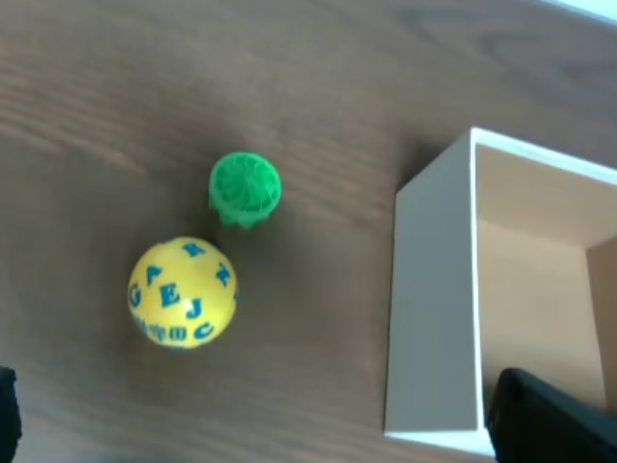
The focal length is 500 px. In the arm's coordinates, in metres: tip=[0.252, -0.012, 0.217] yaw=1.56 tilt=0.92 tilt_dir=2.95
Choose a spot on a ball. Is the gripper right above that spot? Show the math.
Ball: at (185, 279)
Going straight down, the gripper lands at: (152, 433)
Error right in the image: about 0.006 m
Error up in the image: about 0.076 m
Image right, in the arm's axes = (cos(yaw), sin(yaw)) = (cos(1.56), sin(1.56)) = (0.011, 1.000)
Image up, in the arm's axes = (-sin(yaw), cos(yaw)) = (-1.000, 0.011)
Move = error right * image right + error up * image up = 0.006 * (0.011, 1.000) + 0.076 * (-1.000, 0.011) = (-0.076, 0.007) m
Goal = tip + move = (0.252, -0.012) + (-0.076, 0.007) = (0.176, -0.005) m
Distance to move = sqrt((-0.076)^2 + 0.007^2) = 0.076 m
Lined up (within 0.02 m)? 0.076 >= 0.02, so no
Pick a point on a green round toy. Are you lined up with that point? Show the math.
Green round toy: at (246, 180)
Going straight down, the gripper lands at: (152, 433)
Error right in the image: about 0.048 m
Error up in the image: about 0.165 m
Image right, in the arm's axes = (cos(yaw), sin(yaw)) = (cos(1.56), sin(1.56)) = (0.011, 1.000)
Image up, in the arm's axes = (-sin(yaw), cos(yaw)) = (-1.000, 0.011)
Move = error right * image right + error up * image up = 0.048 * (0.011, 1.000) + 0.165 * (-1.000, 0.011) = (-0.164, 0.050) m
Goal = tip + move = (0.252, -0.012) + (-0.164, 0.050) = (0.088, 0.038) m
Distance to move = sqrt((-0.164)^2 + 0.050^2) = 0.171 m
Lined up (within 0.02 m)? 0.171 >= 0.02, so no
